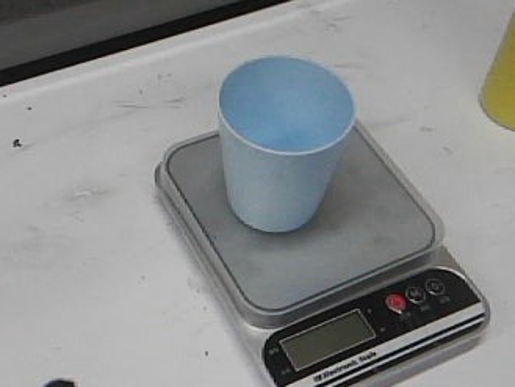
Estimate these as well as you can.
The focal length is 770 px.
Edge to edge, the cup spans 0.066 m.
Measured along its longest side, the cup is about 0.099 m.
The cup lies at roughly 0.455 m from the camera.
The camera is separated from the scale by 0.456 m.
